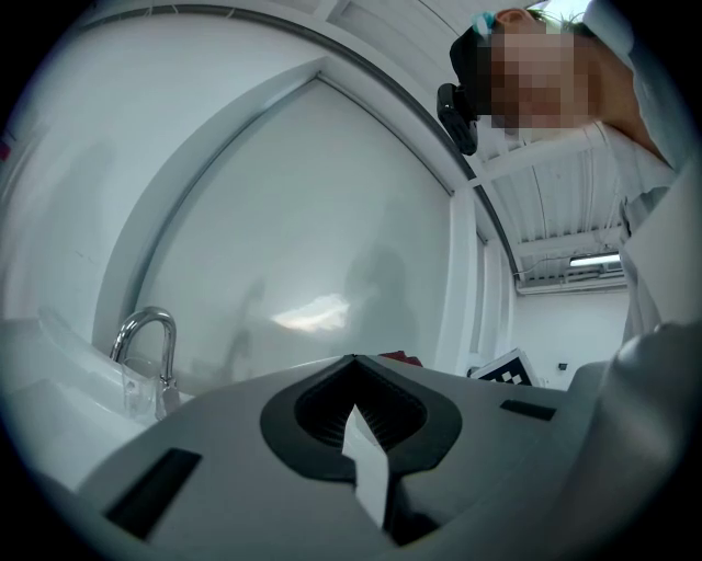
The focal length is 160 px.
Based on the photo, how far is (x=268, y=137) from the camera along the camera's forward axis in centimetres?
55.1

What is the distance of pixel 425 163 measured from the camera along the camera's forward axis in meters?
1.24

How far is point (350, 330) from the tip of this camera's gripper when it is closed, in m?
0.60

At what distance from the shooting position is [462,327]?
3.372ft

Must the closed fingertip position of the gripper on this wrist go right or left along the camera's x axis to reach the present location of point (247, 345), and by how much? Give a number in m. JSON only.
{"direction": "left", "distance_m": 0.351}

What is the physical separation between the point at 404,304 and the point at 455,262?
0.72 metres

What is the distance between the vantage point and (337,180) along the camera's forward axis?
72.5cm

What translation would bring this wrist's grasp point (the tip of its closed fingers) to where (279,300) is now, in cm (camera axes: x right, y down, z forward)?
(-26.2, 2.7, 43.0)

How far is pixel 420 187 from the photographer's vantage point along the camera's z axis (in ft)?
3.76

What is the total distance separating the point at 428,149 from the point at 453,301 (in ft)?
4.32

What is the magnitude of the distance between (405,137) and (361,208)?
978 millimetres

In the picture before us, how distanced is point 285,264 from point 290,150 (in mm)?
526

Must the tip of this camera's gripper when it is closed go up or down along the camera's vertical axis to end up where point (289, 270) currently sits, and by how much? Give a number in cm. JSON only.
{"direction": "up", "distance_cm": 8.0}

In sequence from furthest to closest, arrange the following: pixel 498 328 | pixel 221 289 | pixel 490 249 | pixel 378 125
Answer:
pixel 490 249 → pixel 498 328 → pixel 378 125 → pixel 221 289

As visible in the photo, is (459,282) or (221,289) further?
(459,282)

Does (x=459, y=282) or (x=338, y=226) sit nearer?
(x=338, y=226)

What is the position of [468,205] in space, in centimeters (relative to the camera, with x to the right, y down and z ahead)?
(113.7, -70.7, 134.2)

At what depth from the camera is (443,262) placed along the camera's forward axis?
1197 millimetres

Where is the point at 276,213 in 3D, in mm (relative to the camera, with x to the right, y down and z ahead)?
(-282, -241, 562)

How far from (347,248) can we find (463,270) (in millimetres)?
1014

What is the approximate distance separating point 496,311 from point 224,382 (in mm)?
2510

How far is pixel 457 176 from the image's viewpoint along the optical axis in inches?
51.62

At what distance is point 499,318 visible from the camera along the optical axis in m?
1.58

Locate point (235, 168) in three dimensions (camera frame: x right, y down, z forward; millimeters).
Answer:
(-445, -416, 479)

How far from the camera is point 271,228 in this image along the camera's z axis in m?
0.55

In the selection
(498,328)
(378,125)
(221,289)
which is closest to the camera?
(221,289)

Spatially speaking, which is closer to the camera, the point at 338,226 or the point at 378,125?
the point at 338,226
